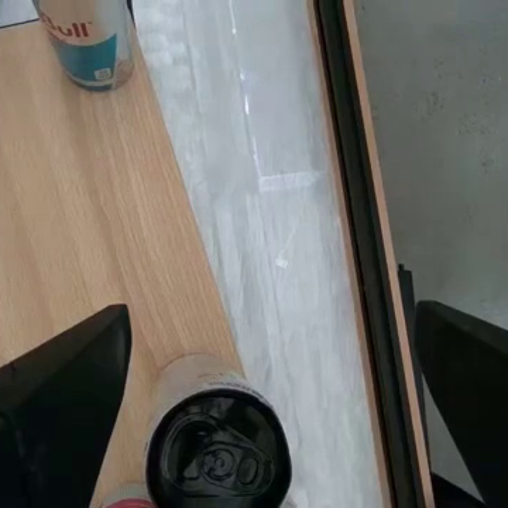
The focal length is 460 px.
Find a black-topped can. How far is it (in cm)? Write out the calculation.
Location: (219, 464)
Opposite edges: (151, 431), (282, 431)
Apparent span = 282 − 151 = 131 px
True span ≈ 4.7 cm
Distance from the camera = focal length × true span ÷ apparent span = 460 × 4.7 ÷ 131 = 16.5 cm
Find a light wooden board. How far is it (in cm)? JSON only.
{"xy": [47, 225], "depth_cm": 32.2}
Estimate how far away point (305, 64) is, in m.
0.408
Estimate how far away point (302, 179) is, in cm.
39.4
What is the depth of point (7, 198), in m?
0.320
